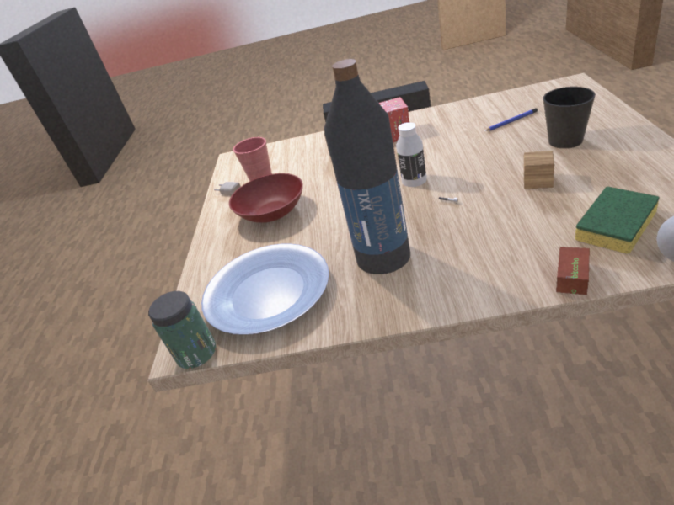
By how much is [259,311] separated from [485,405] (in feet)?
2.705

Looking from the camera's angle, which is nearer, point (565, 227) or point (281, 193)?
point (565, 227)

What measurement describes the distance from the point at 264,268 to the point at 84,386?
47.62 inches

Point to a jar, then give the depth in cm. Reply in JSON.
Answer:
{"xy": [182, 329], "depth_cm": 65.3}

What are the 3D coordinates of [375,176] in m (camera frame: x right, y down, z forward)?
(0.051, -0.102, 0.668)

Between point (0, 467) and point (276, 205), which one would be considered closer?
point (276, 205)

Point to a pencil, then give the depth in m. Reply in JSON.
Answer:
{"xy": [511, 119], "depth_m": 1.059}

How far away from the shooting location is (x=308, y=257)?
82.1 centimetres

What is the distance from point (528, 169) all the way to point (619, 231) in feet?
0.644

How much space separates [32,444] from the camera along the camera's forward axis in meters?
1.550

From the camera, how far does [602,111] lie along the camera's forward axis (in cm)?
101.8

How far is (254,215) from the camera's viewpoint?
90.8 cm

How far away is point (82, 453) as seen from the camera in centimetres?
148.4

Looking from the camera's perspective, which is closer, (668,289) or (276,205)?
(668,289)

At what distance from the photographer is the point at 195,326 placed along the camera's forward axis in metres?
0.667

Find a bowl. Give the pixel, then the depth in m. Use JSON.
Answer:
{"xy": [267, 197], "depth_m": 1.019}

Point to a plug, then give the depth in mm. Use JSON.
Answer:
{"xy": [228, 188], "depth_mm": 1069}

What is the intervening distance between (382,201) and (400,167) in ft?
0.877

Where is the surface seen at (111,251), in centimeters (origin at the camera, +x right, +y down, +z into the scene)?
(-106.5, -0.6, 236.6)

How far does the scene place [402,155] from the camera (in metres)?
0.914

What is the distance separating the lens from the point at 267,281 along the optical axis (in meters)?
0.812
